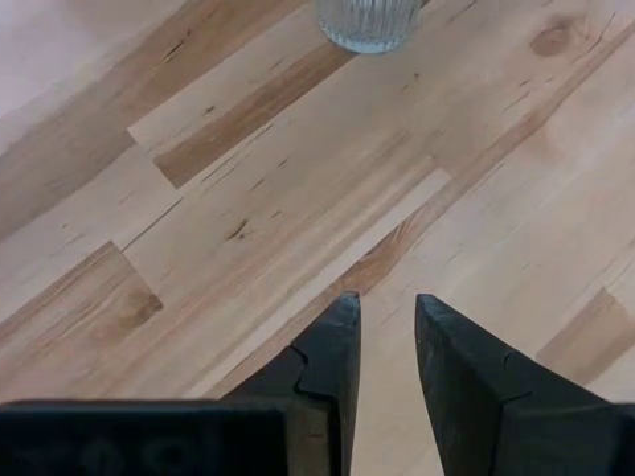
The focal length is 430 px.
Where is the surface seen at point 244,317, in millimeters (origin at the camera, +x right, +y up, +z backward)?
(-35, -39, -210)

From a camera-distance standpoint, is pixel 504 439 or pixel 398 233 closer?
pixel 504 439

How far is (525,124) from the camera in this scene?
230 mm

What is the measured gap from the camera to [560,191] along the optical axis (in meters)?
0.221

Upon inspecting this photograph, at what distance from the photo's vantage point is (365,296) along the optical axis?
0.691ft

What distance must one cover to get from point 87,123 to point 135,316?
0.105 m

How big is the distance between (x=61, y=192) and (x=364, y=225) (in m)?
0.153

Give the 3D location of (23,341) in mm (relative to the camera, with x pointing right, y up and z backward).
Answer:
(-136, -48, -209)

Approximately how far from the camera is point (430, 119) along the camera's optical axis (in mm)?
231

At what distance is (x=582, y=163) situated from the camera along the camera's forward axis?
22.4 cm

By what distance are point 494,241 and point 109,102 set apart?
21.6cm

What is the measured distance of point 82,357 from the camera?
20.7 centimetres

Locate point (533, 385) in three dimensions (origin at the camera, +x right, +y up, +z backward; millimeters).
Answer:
(32, -22, -61)

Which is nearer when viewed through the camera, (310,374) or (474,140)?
(310,374)

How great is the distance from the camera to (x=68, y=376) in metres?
0.205

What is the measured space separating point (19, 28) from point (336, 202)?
0.199 metres

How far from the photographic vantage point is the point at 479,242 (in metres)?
0.215

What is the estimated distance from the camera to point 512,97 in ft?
0.766

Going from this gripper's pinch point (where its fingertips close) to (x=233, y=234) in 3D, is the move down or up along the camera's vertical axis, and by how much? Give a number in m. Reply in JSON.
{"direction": "up", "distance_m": 0.022}

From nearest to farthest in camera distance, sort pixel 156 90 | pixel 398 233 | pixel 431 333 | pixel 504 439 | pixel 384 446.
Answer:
1. pixel 504 439
2. pixel 431 333
3. pixel 384 446
4. pixel 398 233
5. pixel 156 90

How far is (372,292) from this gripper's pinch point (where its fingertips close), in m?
0.103

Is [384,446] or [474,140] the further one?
[474,140]

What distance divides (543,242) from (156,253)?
19.7 centimetres

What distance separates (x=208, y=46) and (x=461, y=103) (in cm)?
14.4

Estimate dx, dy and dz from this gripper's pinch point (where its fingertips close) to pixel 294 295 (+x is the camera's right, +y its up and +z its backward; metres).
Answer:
(-0.030, -0.008, -0.103)

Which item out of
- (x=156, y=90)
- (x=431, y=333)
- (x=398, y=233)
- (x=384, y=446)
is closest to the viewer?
(x=431, y=333)

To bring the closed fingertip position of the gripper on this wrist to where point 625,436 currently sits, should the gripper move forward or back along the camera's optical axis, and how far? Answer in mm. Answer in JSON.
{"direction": "back", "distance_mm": 70}
